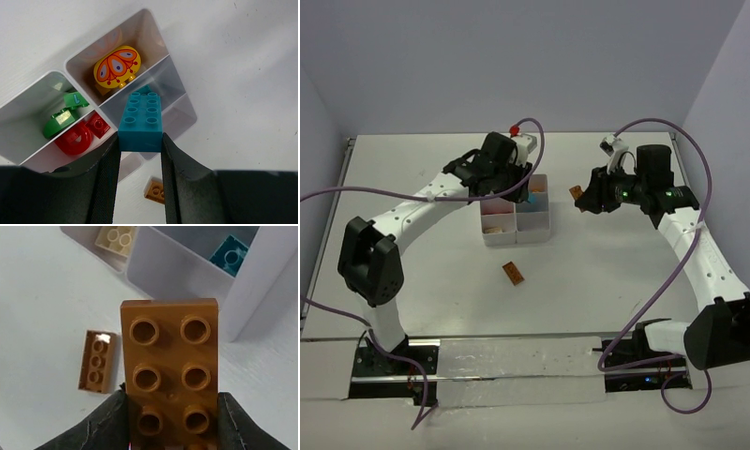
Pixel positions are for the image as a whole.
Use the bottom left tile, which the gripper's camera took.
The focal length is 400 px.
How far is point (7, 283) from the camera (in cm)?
49.0
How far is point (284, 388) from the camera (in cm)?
34.8
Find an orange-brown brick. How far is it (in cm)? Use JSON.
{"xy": [169, 377], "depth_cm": 13.3}
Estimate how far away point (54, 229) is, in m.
0.47
